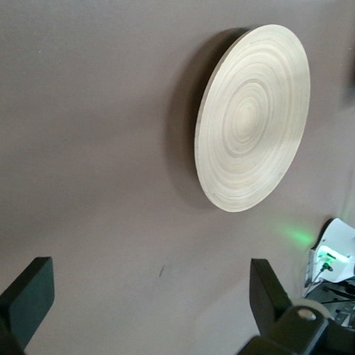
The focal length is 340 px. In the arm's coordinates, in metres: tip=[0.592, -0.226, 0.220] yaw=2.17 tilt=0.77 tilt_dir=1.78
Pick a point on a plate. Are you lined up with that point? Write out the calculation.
Plate: at (254, 119)
Where the gripper would land, going straight down: (7, 158)
Offset right in the image: about 0.381 m
Offset up in the image: about -0.029 m, after correcting for the viewing angle (in raw pixels, the point is above the landing spot)
Image right, in the arm's axes = (cos(yaw), sin(yaw)) = (cos(2.17), sin(2.17)) = (-0.564, 0.826)
Image up, in the arm's axes = (-sin(yaw), cos(yaw)) = (-0.826, -0.564)
Move = offset right * image right + offset up * image up = 0.381 * (-0.564, 0.826) + (-0.029) * (-0.826, -0.564) = (-0.191, 0.331) m
Target = tip + move = (0.592, -0.226) + (-0.191, 0.331) = (0.401, 0.105) m
Length of the move = sqrt((-0.191)^2 + 0.331^2) = 0.382 m
Lined up (within 0.02 m)? 0.382 >= 0.02, so no
